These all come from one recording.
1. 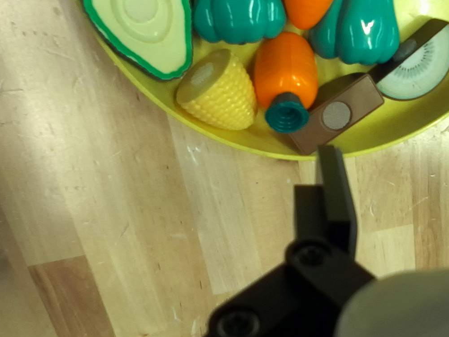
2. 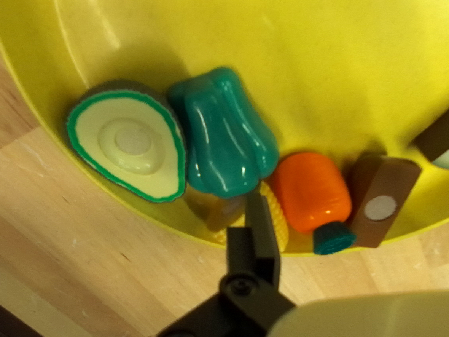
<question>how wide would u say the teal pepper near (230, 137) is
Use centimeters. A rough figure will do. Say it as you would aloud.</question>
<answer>Four centimetres.</answer>
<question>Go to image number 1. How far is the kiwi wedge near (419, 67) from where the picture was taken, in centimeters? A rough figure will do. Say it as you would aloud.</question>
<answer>Twenty-six centimetres.</answer>
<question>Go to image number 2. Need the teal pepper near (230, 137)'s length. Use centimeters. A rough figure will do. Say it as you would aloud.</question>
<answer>Six centimetres.</answer>
